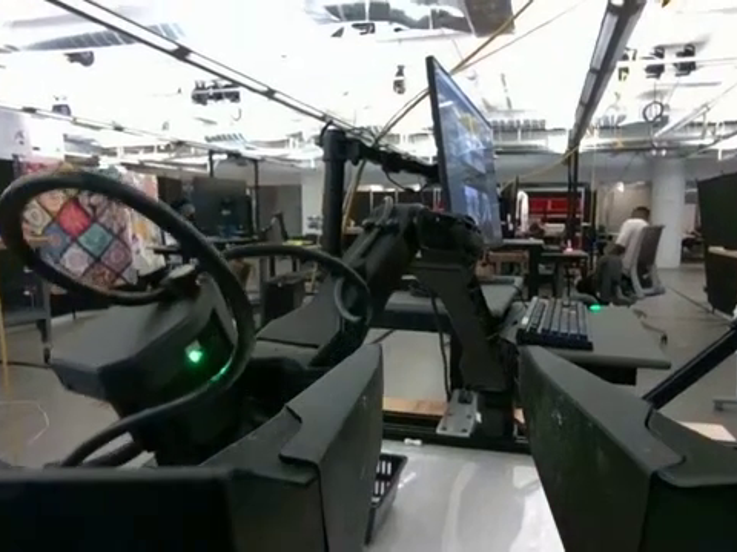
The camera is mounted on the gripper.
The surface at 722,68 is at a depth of 425.0 cm.
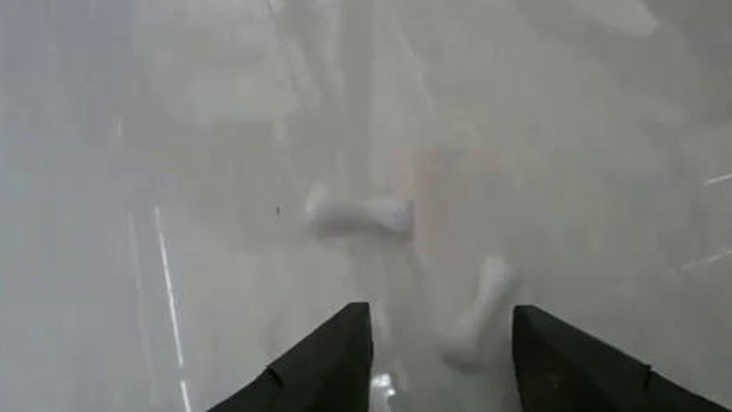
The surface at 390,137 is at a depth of 13.3 cm.
